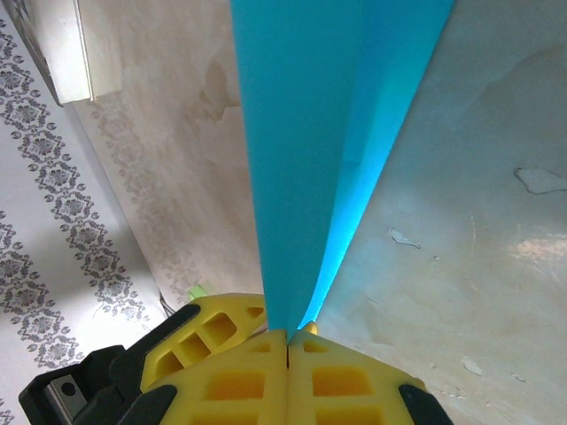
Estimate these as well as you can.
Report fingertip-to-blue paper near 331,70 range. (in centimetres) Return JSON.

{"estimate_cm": 7.9}

